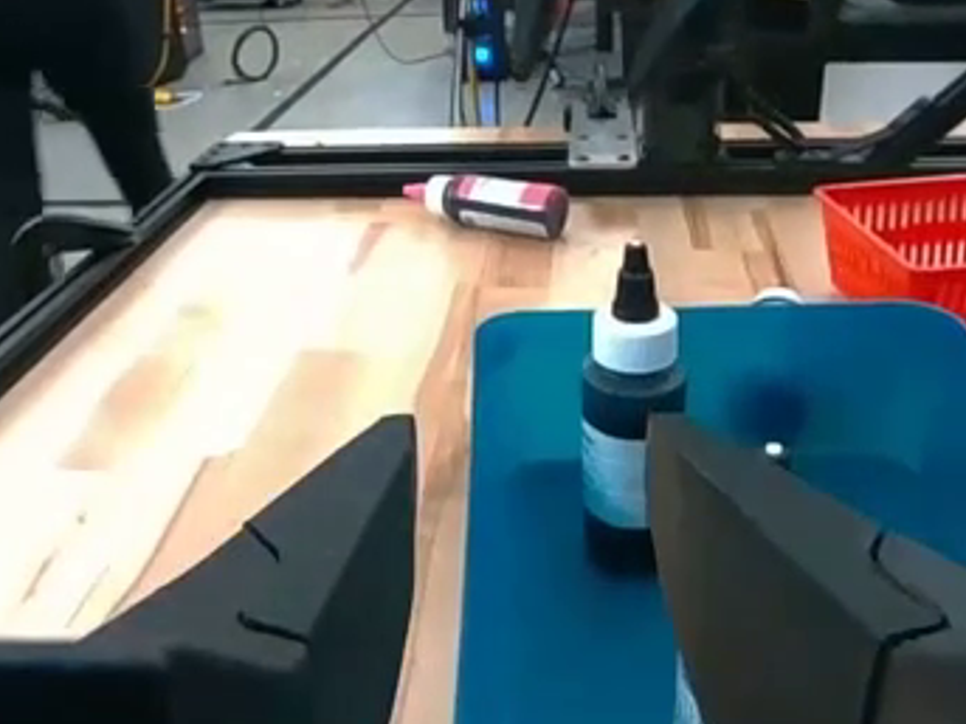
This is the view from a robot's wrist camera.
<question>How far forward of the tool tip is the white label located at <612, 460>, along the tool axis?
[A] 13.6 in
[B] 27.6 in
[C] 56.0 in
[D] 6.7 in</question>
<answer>D</answer>
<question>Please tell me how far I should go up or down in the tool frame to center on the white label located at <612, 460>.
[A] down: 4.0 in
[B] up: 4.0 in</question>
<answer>A</answer>
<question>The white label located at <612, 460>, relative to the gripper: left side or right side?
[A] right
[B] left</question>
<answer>A</answer>
